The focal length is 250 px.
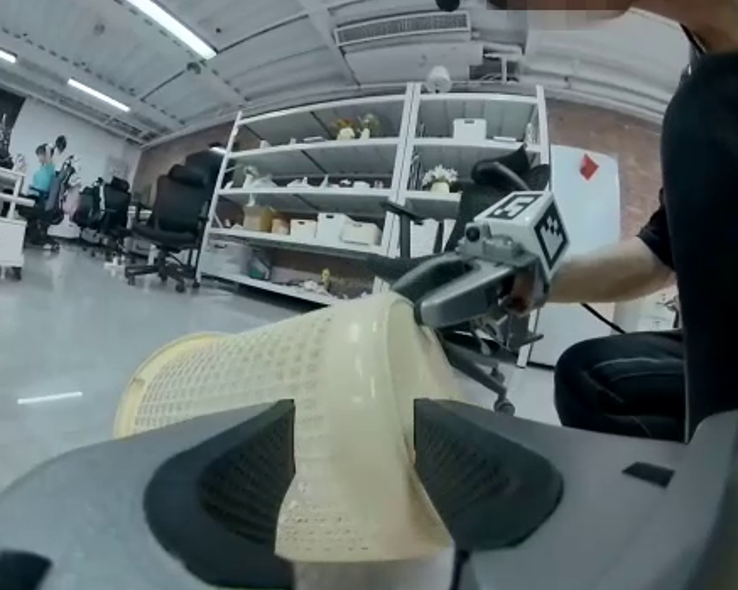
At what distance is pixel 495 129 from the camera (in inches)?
73.49

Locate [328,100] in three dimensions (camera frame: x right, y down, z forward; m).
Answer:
(-0.493, -2.504, 2.718)

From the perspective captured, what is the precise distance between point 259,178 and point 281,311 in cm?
166.7

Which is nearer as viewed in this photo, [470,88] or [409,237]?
[409,237]

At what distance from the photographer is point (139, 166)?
433.6 centimetres

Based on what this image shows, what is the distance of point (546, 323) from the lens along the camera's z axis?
147.1cm

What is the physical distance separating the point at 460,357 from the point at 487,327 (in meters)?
0.692

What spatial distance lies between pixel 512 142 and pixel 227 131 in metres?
4.132

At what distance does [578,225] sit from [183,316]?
242.5 centimetres

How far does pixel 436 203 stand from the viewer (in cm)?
172.2

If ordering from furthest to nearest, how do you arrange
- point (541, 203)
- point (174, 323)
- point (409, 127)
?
point (409, 127), point (174, 323), point (541, 203)

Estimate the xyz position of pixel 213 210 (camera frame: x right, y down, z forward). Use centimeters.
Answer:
(-167.8, -90.2, 236.8)

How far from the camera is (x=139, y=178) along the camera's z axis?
13.984 ft

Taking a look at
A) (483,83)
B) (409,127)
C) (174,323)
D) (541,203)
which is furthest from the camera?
(483,83)

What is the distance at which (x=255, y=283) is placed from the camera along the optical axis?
2.133m

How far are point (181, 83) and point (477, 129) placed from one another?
450.8 centimetres

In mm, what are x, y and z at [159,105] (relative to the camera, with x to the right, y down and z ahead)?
(-3996, -3600, 3177)

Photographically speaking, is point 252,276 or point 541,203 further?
point 252,276

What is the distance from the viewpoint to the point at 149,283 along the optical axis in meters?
1.715

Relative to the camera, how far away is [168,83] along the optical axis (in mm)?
2598

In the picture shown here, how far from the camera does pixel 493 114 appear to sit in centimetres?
167.1

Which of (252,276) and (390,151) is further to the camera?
(252,276)

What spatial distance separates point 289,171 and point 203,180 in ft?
3.143
